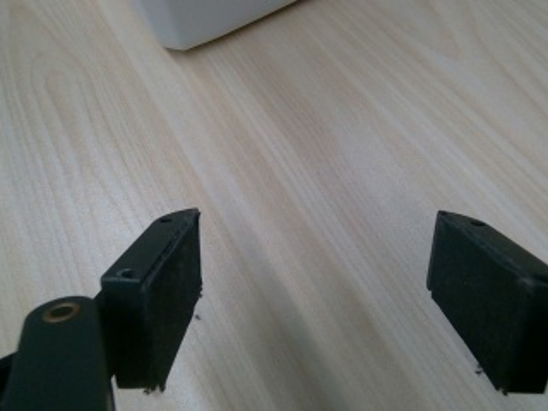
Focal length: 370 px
pixel (69, 131) further from lens than pixel (235, 333)
yes
Pixel (367, 394) or pixel (129, 57): which one is farther away from the camera?
pixel (129, 57)
I'd like the distance from the camera to pixel (346, 166). No need to be exact.
156 mm
Pixel (367, 394) is how far from pixel (353, 261)? No need to be exact.
46 mm
